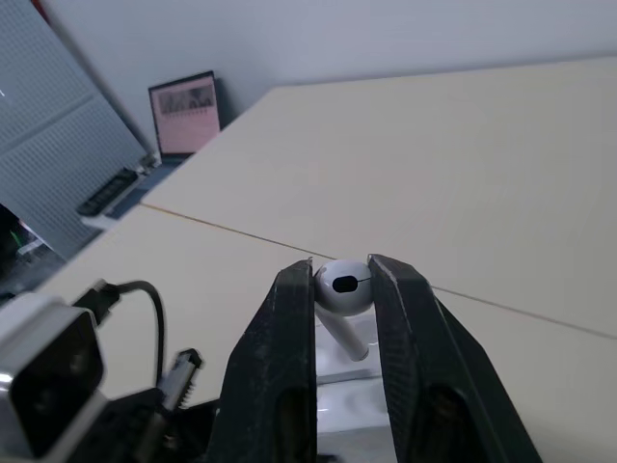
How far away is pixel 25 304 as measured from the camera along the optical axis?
140mm

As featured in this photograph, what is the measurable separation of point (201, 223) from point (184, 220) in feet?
0.139

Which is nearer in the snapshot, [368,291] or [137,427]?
[368,291]

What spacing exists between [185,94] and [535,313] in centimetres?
99.0

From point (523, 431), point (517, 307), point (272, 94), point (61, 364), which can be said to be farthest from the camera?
point (272, 94)

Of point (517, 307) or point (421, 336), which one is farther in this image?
point (517, 307)

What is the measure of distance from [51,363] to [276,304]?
0.107 meters

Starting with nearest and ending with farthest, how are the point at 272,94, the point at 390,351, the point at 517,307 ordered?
1. the point at 390,351
2. the point at 517,307
3. the point at 272,94

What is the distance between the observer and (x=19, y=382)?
119 millimetres

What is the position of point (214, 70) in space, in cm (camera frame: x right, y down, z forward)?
(-23.7, -40.9, 93.7)

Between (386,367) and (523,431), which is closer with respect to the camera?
(523,431)

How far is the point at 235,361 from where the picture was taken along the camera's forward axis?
65 millimetres

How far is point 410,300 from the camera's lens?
0.241 ft

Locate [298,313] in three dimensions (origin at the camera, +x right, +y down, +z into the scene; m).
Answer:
(-0.002, 0.015, 0.072)

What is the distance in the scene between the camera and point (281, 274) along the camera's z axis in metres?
0.085

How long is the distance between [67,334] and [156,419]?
5.2 cm

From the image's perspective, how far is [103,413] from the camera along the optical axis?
16.0 cm

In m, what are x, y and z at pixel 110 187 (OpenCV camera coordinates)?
(-0.642, -0.151, 1.210)

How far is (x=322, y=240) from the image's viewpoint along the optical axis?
0.414 metres

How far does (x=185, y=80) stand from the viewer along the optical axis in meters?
0.991

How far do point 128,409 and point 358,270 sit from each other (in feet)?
0.422

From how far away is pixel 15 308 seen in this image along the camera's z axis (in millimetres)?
139

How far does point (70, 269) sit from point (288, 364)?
647 mm
